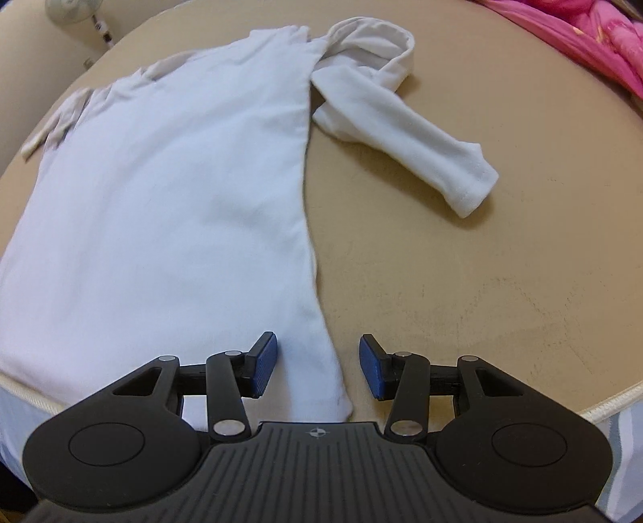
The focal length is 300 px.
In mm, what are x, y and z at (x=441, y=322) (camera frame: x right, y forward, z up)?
(77, 180, -34)

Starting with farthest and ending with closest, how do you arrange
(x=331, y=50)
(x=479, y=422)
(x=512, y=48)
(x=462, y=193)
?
(x=512, y=48), (x=331, y=50), (x=462, y=193), (x=479, y=422)

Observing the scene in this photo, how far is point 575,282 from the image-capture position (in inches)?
6.92

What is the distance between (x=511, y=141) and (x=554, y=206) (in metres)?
0.087

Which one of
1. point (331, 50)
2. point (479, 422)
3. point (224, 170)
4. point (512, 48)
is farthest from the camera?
point (512, 48)

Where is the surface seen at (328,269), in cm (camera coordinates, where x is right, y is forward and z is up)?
(0.5, 20.5, 0.0)

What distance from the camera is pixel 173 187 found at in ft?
0.808

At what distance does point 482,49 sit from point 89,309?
2.118 feet

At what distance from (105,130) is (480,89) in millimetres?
523

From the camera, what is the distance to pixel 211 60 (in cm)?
35.7

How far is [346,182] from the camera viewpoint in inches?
9.36

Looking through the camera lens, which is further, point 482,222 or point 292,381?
point 482,222

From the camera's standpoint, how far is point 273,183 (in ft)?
0.752

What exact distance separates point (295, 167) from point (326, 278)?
0.321 ft

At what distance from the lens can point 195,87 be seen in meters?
0.324

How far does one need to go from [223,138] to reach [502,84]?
368 mm

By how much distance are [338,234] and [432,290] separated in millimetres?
77

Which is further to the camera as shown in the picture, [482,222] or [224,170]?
[224,170]

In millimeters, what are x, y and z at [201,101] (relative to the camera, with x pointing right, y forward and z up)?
(-144, 302, 203)

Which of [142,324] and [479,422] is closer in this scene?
[479,422]

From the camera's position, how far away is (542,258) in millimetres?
189

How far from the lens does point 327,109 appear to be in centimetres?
24.3

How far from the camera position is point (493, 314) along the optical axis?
6.96 inches
